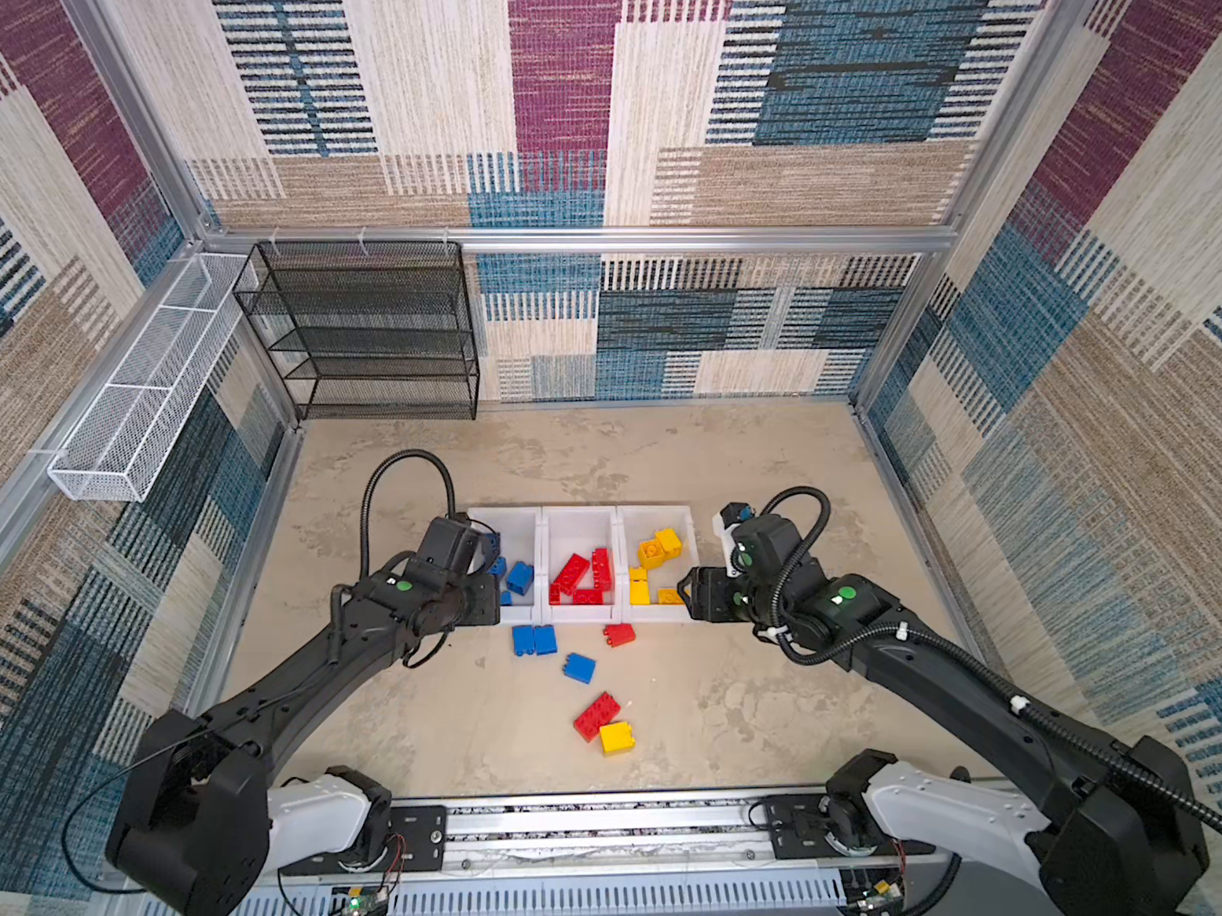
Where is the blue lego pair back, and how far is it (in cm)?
(538, 640), 89.9 cm
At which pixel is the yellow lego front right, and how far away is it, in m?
(618, 736), 0.806 m
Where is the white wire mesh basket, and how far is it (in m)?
(119, 448), 0.713 m
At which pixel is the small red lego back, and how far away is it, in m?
(617, 635), 0.907 m
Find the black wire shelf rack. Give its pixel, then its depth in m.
(355, 329), 1.115 m
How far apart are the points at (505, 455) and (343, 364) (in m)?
0.362
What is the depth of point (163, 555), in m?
0.861
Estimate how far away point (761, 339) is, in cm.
116.0
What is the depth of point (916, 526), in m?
1.092
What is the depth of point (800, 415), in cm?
122.7
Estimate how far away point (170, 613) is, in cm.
87.2
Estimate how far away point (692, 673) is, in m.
0.882
